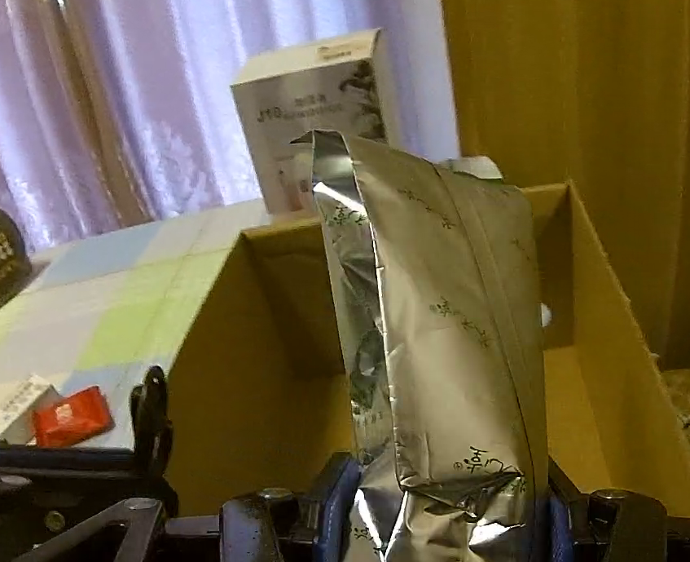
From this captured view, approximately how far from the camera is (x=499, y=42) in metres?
0.626

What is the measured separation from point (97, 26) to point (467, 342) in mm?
1438

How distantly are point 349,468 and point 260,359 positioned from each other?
281mm

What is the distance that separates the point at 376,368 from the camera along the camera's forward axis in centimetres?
11.4

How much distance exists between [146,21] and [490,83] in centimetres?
99.3

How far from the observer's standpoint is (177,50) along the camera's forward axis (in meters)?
1.360

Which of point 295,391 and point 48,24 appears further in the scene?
point 48,24

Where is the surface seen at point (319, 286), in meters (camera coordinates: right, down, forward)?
(-0.017, 0.004, 0.398)

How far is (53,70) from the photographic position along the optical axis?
1296 mm

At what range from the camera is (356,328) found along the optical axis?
0.398 feet

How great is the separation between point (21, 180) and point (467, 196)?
1.583 meters

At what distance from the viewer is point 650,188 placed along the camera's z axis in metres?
0.713

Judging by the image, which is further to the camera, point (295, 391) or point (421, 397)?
point (295, 391)

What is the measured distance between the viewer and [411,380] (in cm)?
10.9

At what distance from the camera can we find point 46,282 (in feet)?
2.246

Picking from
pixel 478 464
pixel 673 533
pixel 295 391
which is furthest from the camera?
pixel 295 391

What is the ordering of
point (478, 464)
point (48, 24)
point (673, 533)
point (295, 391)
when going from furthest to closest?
point (48, 24)
point (295, 391)
point (478, 464)
point (673, 533)

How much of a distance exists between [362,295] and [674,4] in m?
0.680

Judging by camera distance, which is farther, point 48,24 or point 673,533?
point 48,24

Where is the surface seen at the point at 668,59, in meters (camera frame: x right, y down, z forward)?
(0.374, -0.273, 0.621)

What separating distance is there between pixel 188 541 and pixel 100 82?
143.2 centimetres

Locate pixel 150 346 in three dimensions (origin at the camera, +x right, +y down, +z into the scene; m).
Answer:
(-0.177, 0.056, 0.530)

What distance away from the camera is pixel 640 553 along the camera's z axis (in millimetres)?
68
